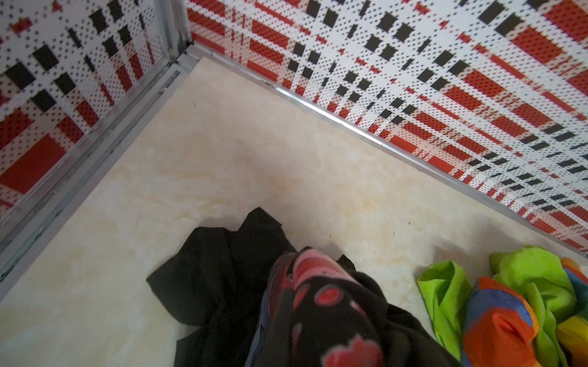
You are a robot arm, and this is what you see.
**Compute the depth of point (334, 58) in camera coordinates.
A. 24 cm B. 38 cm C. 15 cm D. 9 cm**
B

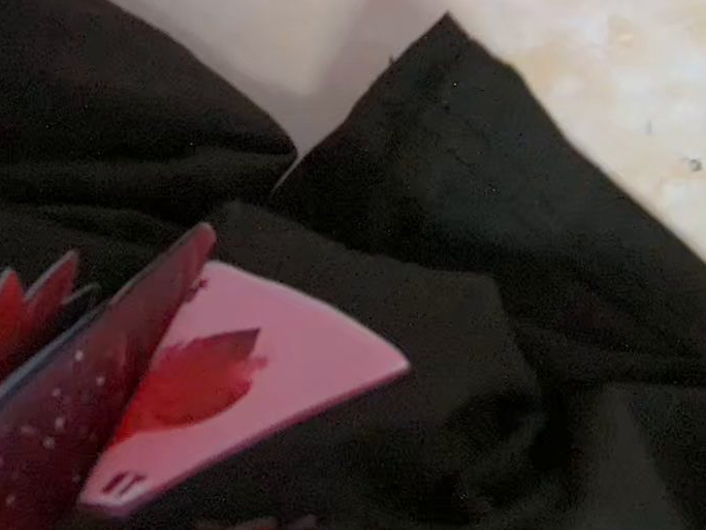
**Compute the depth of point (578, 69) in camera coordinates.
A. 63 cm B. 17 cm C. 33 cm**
B

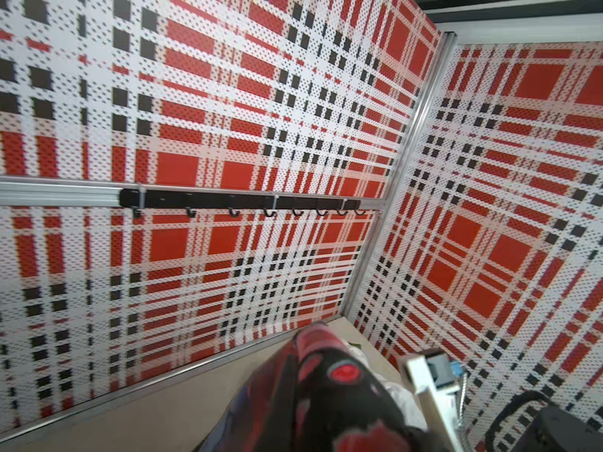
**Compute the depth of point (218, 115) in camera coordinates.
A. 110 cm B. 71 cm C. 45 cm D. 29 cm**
C

